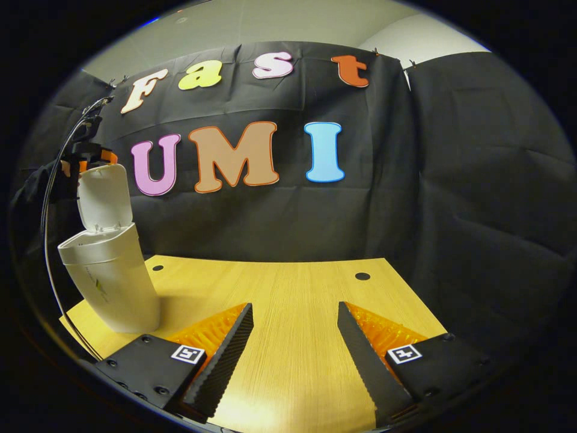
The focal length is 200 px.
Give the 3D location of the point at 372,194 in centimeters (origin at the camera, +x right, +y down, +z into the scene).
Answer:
(34.9, -11.1, 77.3)

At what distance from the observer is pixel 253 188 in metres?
0.77

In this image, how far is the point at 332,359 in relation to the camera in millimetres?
272

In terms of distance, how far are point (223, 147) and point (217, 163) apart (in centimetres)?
7.6

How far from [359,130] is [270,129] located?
36.4 centimetres

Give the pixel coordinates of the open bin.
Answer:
[109,276]

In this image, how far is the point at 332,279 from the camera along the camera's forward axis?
61.3 cm

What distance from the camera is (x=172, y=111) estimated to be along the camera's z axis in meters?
0.68

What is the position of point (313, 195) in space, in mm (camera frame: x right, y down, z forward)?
(98, -98, 773)

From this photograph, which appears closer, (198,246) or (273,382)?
(273,382)

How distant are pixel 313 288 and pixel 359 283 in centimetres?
15.3

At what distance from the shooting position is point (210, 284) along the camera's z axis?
23.26 inches

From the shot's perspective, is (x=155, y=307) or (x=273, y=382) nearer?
(x=273, y=382)

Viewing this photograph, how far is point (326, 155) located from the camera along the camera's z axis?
0.74 metres

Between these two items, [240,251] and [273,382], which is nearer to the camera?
[273,382]

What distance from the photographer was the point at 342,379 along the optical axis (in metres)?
0.21

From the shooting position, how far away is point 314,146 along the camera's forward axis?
0.74m

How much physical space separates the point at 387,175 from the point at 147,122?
45.63 inches
